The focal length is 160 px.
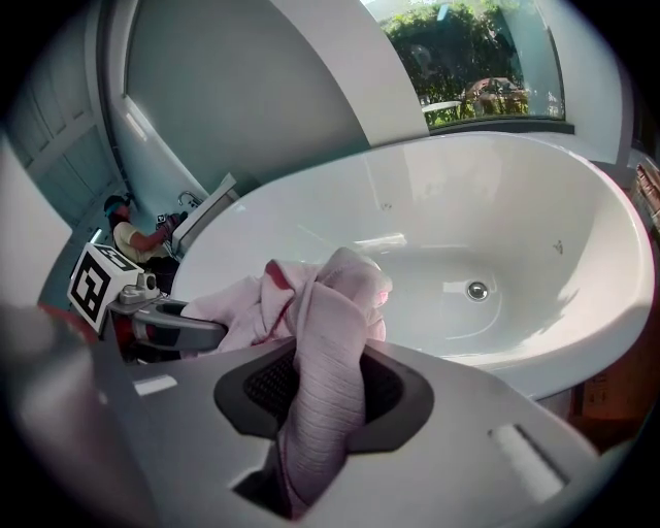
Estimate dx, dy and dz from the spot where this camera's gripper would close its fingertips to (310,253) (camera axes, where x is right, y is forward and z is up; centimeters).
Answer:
(-8.1, 71.4, 9.6)

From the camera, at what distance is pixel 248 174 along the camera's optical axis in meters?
0.945

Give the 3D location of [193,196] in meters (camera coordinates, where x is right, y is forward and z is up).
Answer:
(-1.120, 1.007, 0.541)

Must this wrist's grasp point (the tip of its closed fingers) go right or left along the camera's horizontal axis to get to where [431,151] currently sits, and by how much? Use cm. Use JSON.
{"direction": "right", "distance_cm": 31.2}

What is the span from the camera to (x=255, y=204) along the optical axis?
2.367 feet

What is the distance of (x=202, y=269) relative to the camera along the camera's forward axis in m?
0.531

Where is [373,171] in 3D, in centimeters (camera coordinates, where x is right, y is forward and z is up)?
(15.8, 48.0, 30.7)

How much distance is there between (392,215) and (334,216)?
0.251 meters

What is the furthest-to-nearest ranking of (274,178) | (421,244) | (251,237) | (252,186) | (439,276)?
(252,186)
(274,178)
(251,237)
(421,244)
(439,276)

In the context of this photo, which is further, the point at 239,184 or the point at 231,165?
the point at 239,184

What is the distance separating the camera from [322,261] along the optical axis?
822mm

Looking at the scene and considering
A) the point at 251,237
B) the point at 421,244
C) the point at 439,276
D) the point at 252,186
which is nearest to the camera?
the point at 439,276

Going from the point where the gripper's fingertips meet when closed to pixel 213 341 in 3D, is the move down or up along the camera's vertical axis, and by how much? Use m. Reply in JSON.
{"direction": "down", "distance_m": 0.030}

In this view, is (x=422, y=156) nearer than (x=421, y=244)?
Yes

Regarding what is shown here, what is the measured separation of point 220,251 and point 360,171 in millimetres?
676

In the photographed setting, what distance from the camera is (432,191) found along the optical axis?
431mm

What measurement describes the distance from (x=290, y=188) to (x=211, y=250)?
0.445 meters

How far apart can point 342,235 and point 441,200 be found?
44.6cm

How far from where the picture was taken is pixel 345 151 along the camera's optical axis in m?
0.638

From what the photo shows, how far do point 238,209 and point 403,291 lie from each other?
84.4cm

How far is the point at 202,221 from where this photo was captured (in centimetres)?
72.3

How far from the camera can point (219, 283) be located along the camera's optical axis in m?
0.600

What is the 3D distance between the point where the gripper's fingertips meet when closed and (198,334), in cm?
11.6

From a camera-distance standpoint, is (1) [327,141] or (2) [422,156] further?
(1) [327,141]

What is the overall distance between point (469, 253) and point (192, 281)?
102.8 cm

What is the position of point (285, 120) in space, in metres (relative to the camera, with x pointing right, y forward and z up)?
(-0.204, 0.585, 0.680)

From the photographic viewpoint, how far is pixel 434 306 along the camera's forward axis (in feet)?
1.505
